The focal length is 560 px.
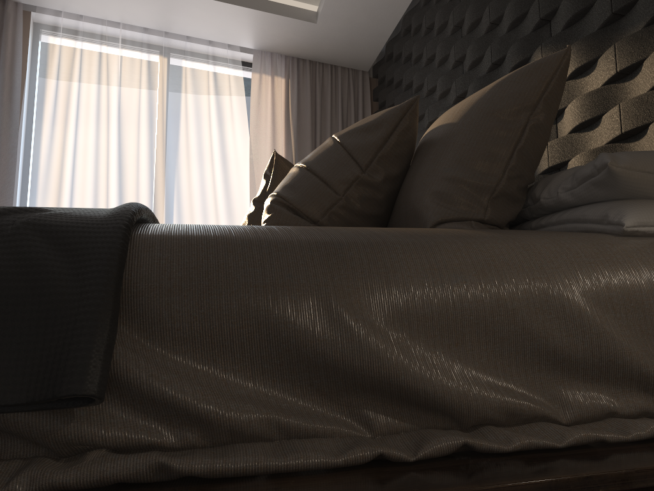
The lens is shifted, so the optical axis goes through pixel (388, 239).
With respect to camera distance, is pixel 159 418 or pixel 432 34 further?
pixel 432 34

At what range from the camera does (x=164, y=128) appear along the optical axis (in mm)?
3961

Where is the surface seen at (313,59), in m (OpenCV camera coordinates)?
(-0.59, -1.43, 4.46)

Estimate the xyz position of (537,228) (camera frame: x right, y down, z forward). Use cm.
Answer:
(36, -3, 137)

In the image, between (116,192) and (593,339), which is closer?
(593,339)

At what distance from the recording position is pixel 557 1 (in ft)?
6.95

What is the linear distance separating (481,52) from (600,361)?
2.17 meters

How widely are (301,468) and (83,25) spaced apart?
4.06 metres

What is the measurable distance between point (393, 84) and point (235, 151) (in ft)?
4.17

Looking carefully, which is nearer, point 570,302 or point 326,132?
point 570,302

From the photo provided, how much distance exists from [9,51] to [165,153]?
42.5 inches

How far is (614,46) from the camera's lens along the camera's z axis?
1781mm

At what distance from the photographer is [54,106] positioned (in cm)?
365

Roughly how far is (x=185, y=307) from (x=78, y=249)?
14cm

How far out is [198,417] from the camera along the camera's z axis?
0.66 metres

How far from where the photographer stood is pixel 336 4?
370cm

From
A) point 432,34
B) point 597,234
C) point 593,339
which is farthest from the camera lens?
point 432,34

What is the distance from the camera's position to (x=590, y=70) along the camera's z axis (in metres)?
1.95

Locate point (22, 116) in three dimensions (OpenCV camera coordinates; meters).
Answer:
(-2.32, -0.78, 3.55)

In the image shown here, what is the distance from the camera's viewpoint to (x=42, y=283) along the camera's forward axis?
64 cm

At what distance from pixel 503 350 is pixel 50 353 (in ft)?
1.90

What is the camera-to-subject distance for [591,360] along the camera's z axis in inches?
33.1

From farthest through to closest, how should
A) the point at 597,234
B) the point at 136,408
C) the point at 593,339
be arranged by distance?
the point at 597,234
the point at 593,339
the point at 136,408
